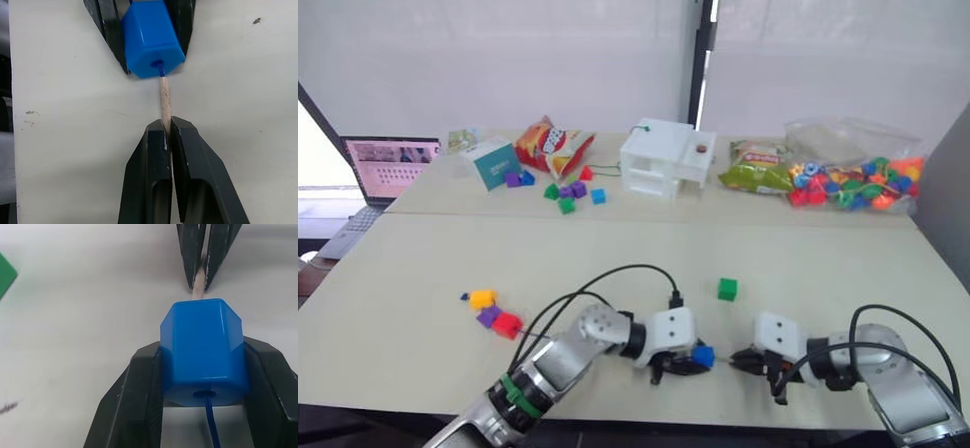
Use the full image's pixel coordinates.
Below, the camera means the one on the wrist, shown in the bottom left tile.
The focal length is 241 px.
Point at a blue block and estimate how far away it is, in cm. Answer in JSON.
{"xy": [204, 352], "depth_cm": 7.6}
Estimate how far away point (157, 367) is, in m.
0.077
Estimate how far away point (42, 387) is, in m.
0.103
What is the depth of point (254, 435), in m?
0.076
